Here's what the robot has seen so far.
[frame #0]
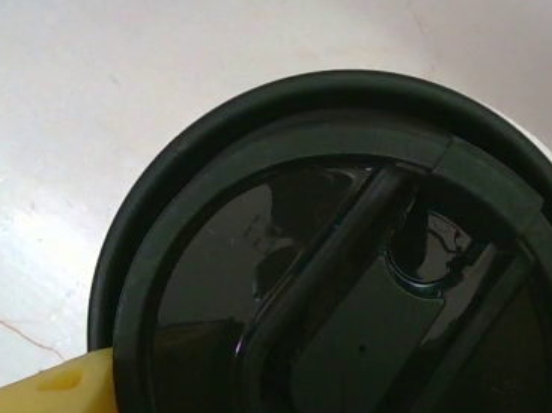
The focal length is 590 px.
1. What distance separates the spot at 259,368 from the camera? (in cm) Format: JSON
{"answer_cm": 8.6}
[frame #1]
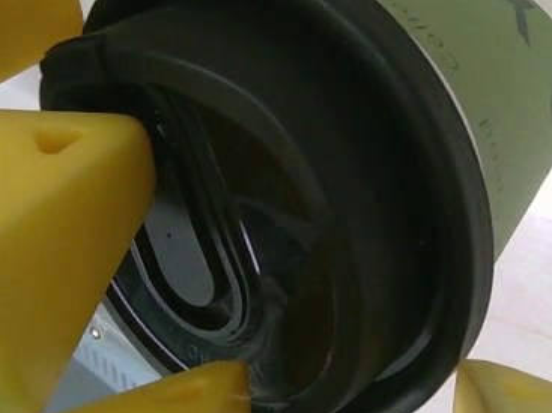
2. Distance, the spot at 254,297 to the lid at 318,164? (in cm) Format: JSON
{"answer_cm": 2.8}
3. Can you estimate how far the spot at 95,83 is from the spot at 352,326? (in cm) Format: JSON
{"answer_cm": 5.1}
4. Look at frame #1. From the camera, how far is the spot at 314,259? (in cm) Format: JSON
{"answer_cm": 8.1}
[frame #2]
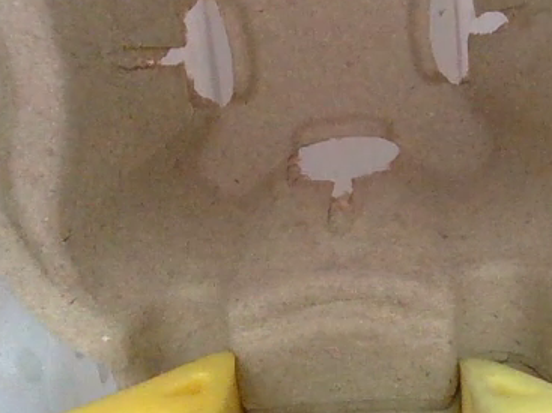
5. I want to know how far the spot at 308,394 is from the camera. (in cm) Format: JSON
{"answer_cm": 8.9}
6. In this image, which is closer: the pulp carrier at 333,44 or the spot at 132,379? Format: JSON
{"answer": "spot at 132,379"}
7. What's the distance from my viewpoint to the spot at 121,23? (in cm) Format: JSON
{"answer_cm": 10.0}
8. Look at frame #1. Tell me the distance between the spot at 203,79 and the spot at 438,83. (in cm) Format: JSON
{"answer_cm": 3.1}
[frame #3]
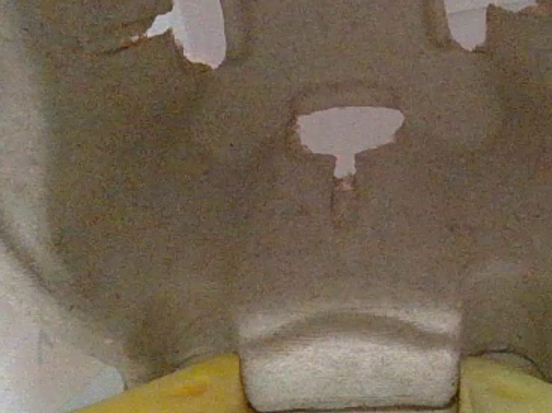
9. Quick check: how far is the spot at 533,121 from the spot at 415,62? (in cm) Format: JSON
{"answer_cm": 3.0}
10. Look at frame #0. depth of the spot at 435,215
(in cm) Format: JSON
{"answer_cm": 8.4}
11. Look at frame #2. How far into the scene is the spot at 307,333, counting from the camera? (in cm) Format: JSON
{"answer_cm": 8.7}
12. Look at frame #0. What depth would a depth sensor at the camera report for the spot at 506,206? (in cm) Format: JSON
{"answer_cm": 7.8}
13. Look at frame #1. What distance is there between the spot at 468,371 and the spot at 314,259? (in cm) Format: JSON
{"answer_cm": 2.8}
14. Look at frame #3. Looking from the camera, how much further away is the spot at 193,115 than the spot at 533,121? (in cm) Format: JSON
{"answer_cm": 2.0}
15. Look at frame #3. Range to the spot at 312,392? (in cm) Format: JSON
{"answer_cm": 8.7}
